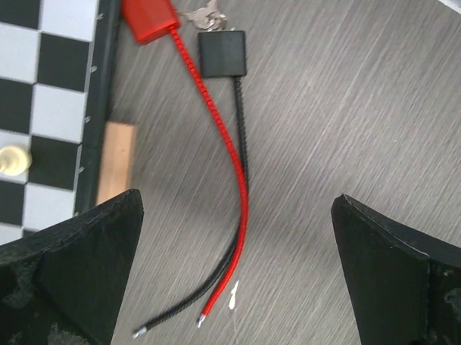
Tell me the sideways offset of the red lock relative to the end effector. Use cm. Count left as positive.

+6.2

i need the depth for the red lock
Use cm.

22.3

